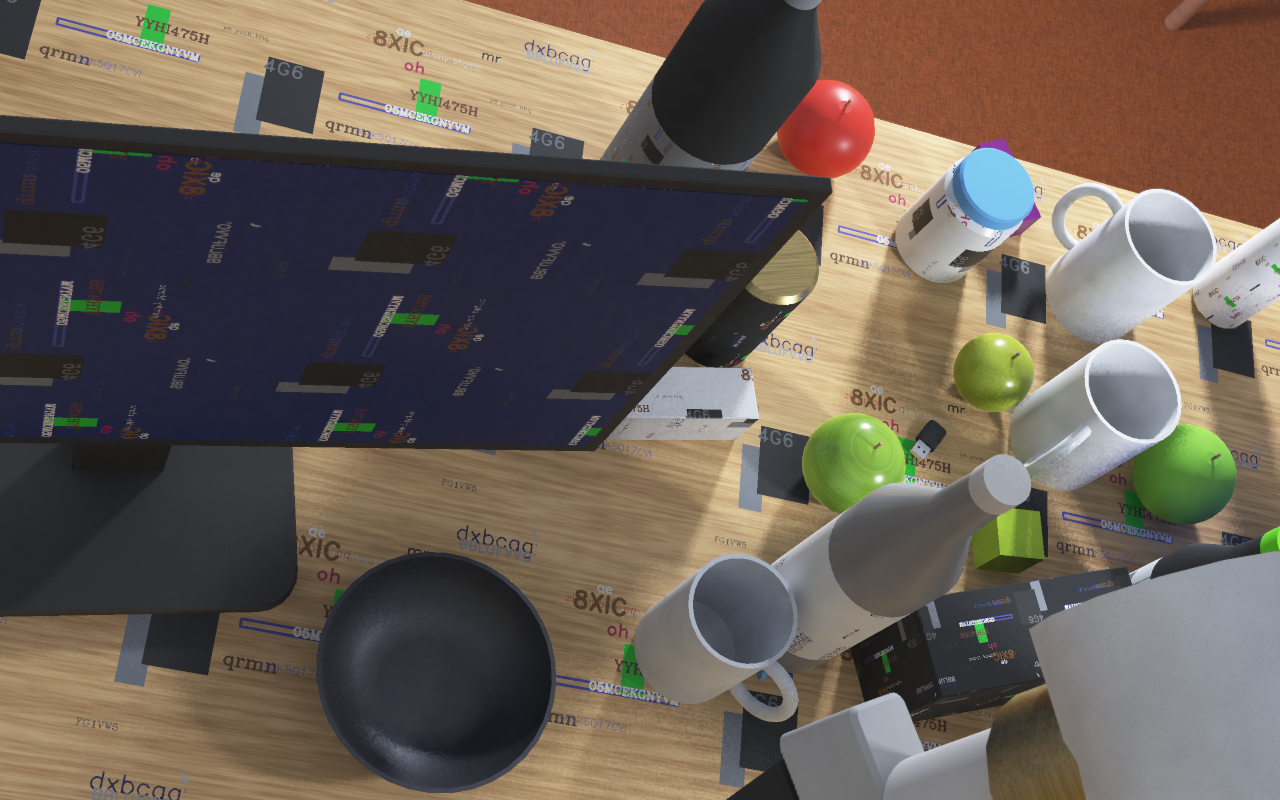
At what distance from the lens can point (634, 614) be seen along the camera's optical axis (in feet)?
3.980

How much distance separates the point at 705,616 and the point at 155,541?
0.370 m

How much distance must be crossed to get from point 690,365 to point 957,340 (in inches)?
9.07

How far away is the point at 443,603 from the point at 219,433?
19.6cm

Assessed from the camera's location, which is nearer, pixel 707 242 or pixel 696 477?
pixel 707 242

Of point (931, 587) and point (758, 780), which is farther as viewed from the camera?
point (931, 587)

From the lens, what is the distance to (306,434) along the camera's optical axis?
3.500 feet

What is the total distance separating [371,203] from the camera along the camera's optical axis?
802 millimetres

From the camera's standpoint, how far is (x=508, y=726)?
1.135 metres

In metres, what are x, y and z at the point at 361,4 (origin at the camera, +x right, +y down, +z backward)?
(-0.206, -0.292, -1.320)

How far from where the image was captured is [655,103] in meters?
1.179

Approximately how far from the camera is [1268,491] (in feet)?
4.730

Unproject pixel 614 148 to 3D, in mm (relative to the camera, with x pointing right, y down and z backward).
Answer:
(-18, -176, -1253)

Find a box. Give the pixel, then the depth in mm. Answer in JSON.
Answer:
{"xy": [971, 644], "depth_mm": 1176}

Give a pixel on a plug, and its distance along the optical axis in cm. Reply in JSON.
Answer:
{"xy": [928, 440], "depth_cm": 133.6}

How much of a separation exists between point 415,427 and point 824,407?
0.371m

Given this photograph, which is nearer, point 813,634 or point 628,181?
point 628,181

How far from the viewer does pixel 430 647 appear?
1152 millimetres

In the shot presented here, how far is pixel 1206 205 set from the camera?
2.798 meters
